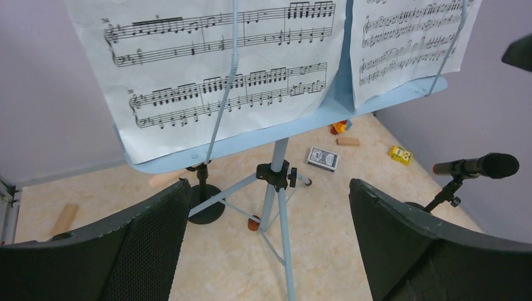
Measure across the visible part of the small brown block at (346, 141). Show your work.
Physical span ≈ 8.1 cm
Edge pixels: (336, 141), (359, 142)
Apparent span = √((359 − 336)² + (142 − 141)²) = 23 px
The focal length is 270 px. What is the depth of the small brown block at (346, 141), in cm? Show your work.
Distance = focal length × physical span ÷ apparent span = 270 × 8.1 ÷ 23 = 95.1 cm
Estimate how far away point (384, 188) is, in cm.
81.3
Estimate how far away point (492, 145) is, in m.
0.736
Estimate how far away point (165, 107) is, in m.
0.224
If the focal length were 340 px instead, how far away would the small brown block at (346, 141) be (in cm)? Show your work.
Distance = focal length × physical span ÷ apparent span = 340 × 8.1 ÷ 23 = 119.7 cm
